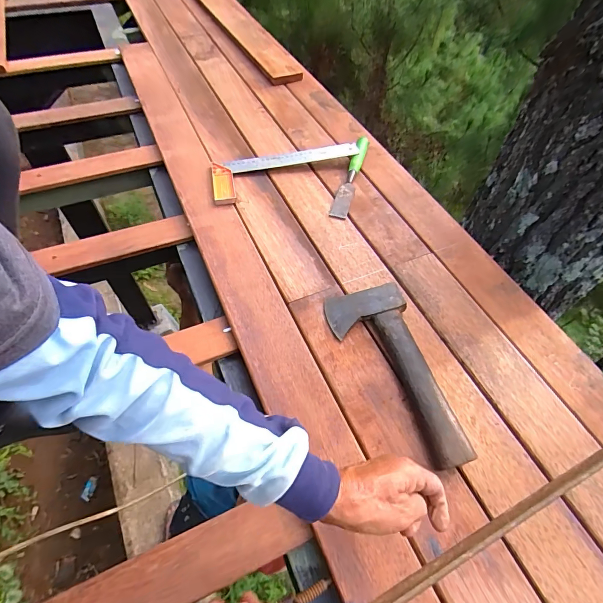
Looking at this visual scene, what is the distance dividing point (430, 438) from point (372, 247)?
1.089 ft

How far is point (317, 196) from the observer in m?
0.698

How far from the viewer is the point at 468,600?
361mm

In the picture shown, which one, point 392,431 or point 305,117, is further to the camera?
point 305,117

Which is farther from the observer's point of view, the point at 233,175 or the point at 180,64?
the point at 180,64

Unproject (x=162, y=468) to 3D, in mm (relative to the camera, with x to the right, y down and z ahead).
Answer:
(-848, 1021, 2216)

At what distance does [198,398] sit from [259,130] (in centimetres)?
74.3

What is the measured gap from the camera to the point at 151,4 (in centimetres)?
126.7

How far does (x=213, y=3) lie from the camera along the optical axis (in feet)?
3.968

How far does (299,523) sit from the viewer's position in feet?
1.356

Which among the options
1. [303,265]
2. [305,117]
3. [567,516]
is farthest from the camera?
[305,117]

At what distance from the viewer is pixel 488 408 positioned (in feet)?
1.562

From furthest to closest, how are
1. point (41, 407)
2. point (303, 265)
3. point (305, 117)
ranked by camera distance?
point (305, 117) > point (303, 265) > point (41, 407)

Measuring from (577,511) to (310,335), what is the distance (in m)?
0.375

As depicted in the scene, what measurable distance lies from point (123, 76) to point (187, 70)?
227 mm

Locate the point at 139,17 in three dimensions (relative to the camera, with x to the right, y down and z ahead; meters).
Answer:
(-0.554, -0.968, 1.235)

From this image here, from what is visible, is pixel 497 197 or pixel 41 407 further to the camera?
pixel 497 197

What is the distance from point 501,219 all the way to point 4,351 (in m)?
0.851

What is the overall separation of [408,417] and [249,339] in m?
0.240

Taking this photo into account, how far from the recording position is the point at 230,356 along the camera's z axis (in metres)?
0.539

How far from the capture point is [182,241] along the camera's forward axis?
2.181 feet

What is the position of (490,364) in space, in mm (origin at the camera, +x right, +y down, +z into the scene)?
(266, 89, 511)

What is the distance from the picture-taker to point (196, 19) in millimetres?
1150
